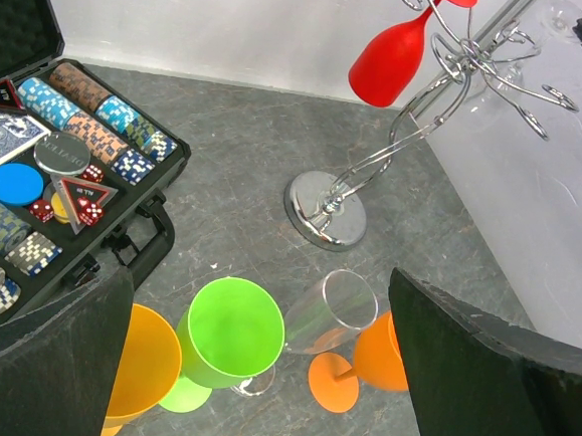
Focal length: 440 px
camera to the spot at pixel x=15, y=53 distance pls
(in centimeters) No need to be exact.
Close to 51cm.
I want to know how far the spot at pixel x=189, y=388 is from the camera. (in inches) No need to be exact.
Its depth is about 18in.
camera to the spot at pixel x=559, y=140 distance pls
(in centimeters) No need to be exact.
It's 82cm away.
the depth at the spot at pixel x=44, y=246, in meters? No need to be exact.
I'd say 0.40m.
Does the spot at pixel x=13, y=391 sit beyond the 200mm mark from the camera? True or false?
False
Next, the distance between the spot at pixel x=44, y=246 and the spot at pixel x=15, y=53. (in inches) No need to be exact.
About 10in.
